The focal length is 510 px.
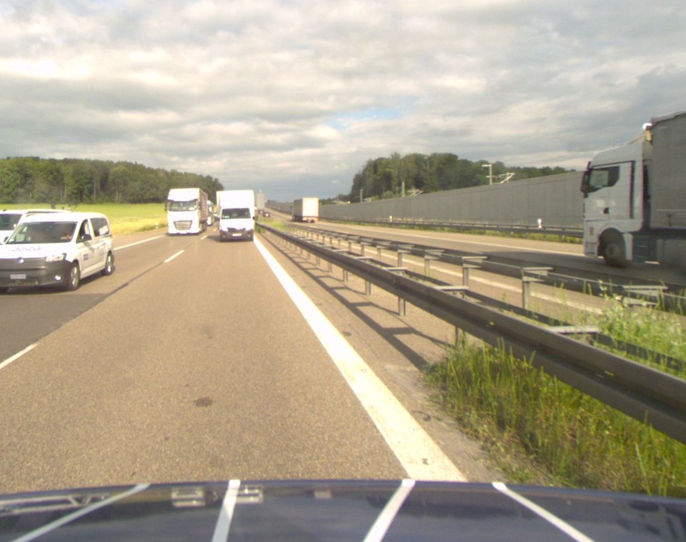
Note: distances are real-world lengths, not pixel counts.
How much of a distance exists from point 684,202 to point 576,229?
22614 millimetres

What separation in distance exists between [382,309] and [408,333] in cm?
180

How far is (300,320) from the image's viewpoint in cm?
824

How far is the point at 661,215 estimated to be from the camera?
1506cm

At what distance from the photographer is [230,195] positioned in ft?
99.6

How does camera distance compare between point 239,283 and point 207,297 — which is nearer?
point 207,297

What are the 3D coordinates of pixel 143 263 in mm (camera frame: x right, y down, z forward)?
(-7277, -230, 17497)

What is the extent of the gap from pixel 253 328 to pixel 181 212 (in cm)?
3507

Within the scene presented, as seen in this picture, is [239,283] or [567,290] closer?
[567,290]

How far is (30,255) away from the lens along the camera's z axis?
9.67 metres

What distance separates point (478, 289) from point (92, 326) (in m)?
8.15

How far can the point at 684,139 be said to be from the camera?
47.4 ft

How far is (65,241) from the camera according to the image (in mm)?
11758

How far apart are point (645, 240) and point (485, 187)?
3938 cm

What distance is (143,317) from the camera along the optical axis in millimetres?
8205

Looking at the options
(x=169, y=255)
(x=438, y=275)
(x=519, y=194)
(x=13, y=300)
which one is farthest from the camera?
(x=519, y=194)

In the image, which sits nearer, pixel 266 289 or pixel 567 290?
pixel 567 290

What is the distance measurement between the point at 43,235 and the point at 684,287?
15.0 m

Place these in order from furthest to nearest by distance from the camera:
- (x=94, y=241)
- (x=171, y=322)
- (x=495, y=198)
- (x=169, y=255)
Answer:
(x=495, y=198), (x=169, y=255), (x=94, y=241), (x=171, y=322)

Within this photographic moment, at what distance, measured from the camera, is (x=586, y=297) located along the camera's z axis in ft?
22.6

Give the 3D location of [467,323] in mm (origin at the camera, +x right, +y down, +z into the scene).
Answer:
(956, 424, 4711)

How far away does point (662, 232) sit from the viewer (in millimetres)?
15081

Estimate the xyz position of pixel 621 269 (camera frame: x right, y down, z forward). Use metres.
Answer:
(7.71, -0.13, 17.08)
